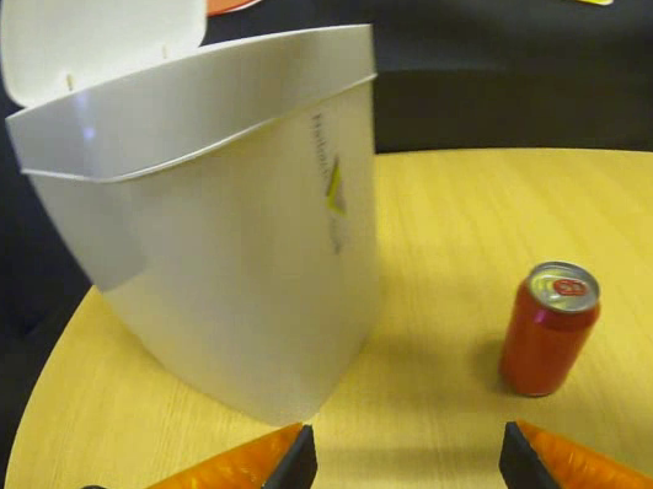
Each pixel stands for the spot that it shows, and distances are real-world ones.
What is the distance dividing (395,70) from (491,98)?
16.4 cm

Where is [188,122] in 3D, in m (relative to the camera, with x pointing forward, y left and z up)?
(0.136, 0.054, 0.052)

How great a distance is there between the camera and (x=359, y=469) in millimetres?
237

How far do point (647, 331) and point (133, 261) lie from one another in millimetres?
425

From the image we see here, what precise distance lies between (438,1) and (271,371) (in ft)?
1.866

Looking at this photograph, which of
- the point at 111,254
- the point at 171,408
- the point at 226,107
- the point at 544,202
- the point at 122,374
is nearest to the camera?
the point at 226,107

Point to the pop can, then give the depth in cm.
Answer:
(547, 327), 21.2 cm

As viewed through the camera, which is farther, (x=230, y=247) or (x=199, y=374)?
(x=199, y=374)

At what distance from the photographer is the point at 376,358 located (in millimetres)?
322

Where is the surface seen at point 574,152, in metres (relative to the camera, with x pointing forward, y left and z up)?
(0.611, -0.451, 0.208)

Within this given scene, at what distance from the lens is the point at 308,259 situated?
22.8cm

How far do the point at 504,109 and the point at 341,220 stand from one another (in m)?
0.474

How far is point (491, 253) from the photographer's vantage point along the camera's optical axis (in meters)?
0.414

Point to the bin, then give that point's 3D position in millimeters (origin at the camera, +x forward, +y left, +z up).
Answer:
(221, 229), at (169, 46, 8)

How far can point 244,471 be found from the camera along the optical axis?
0.105 m

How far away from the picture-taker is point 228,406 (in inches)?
11.52

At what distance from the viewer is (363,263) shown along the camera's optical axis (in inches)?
11.94

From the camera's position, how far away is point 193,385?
0.307 metres

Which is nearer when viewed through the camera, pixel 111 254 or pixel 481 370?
pixel 111 254
